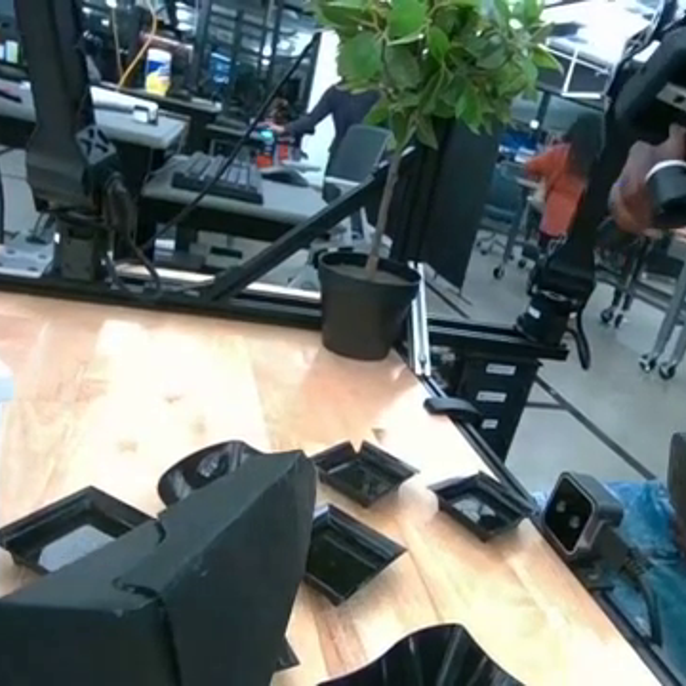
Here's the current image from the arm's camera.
[request] Tell me the sideways offset of the wavy black plate at [216, 460] relative to the end effector. Answer in mm.
[reply] left by 147
[request] how far forward along the tool axis is the wavy black plate at [216, 460] relative to the finger tips
Answer in mm. Digits only.
[reply] 247
